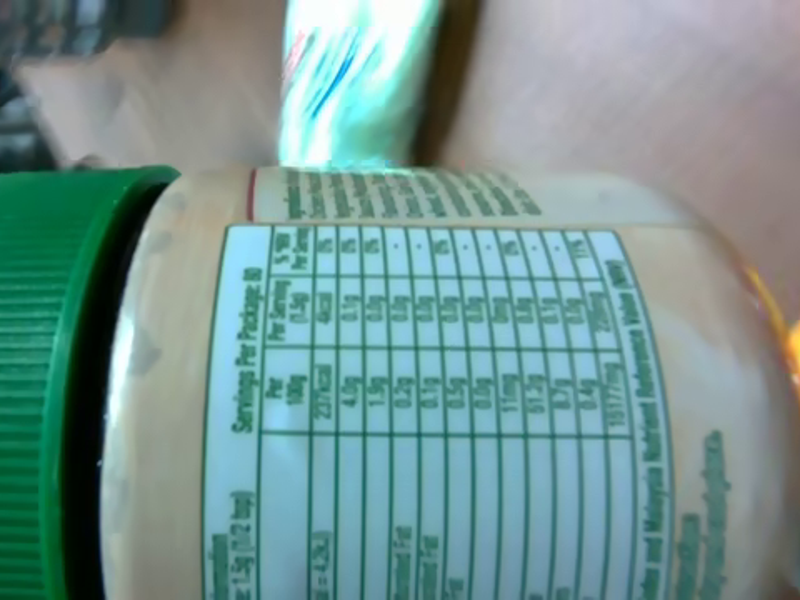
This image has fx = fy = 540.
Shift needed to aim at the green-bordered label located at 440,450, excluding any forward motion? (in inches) right: 0.4, up: 1.5
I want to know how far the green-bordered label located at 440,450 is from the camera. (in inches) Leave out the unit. 2.0
